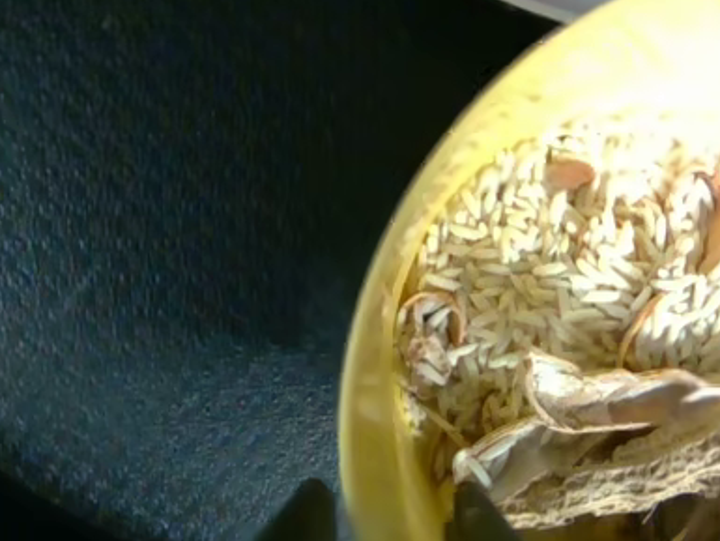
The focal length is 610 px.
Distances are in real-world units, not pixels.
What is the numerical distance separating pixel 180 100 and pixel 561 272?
7.7 cm

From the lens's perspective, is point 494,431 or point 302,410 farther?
point 302,410

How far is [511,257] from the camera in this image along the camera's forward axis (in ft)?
0.326

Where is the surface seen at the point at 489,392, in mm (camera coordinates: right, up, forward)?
(21, -20, 98)

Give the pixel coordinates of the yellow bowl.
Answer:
(674, 66)

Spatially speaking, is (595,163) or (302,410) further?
(302,410)

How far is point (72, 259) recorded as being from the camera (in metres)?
0.119

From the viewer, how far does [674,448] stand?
0.314 ft

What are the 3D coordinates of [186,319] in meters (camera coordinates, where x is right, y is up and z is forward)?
(-0.034, -0.010, 0.122)

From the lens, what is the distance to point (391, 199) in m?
0.122

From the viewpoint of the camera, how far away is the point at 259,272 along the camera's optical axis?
122 mm

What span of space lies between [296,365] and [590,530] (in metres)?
0.063

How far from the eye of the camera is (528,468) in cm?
9.6

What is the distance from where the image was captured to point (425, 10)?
0.387 feet

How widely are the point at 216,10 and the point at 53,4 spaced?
0.095 ft

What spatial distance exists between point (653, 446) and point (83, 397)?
0.107 m

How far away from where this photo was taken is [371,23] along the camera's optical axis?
0.386 ft
